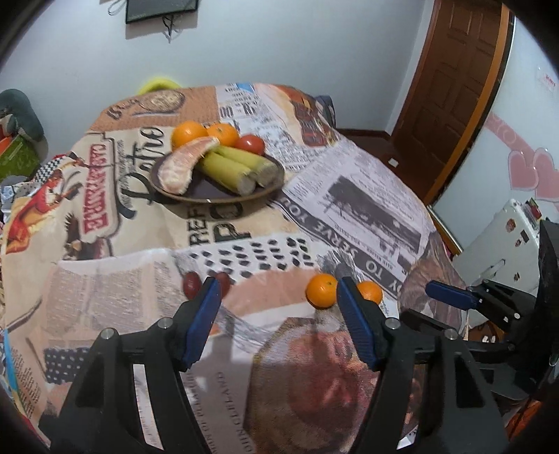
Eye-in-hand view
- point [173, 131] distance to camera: 27.2cm
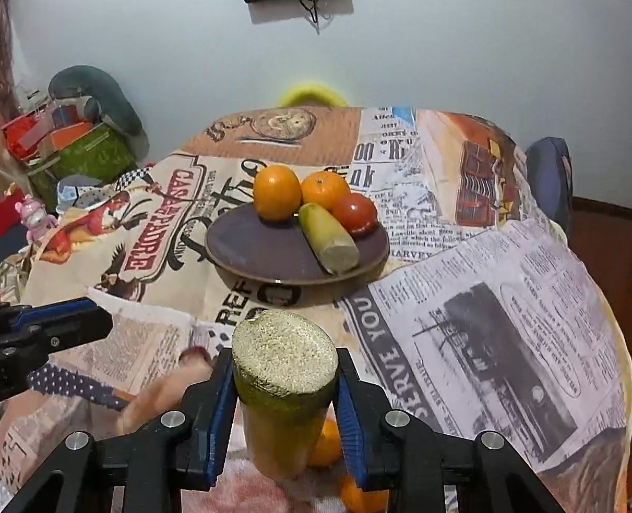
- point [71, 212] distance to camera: 43.4cm
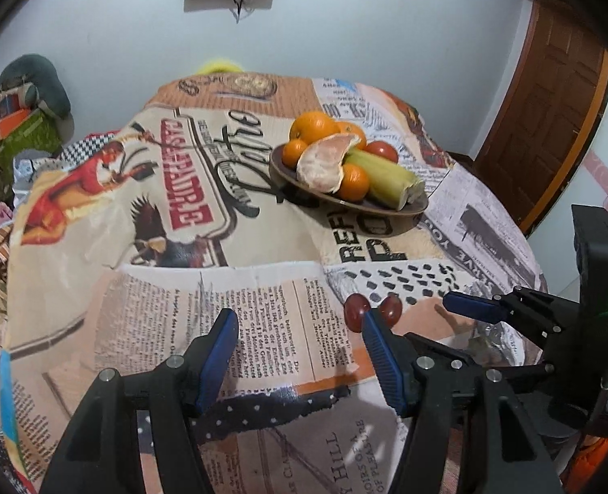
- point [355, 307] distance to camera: 17.3cm
